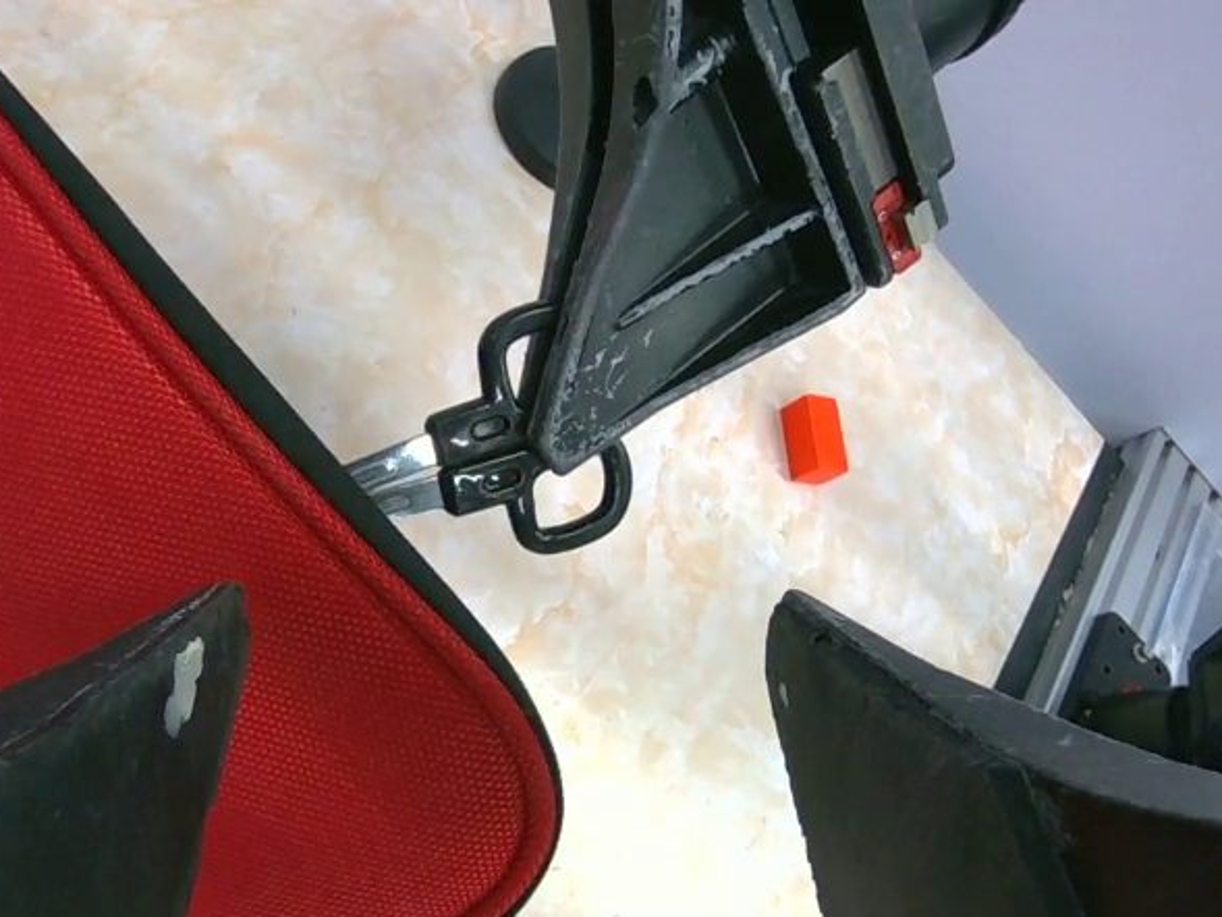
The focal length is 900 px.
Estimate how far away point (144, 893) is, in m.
0.11
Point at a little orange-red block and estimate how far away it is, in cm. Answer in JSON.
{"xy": [810, 413], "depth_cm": 56.0}
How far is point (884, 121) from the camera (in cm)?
17.9
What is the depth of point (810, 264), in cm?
20.1
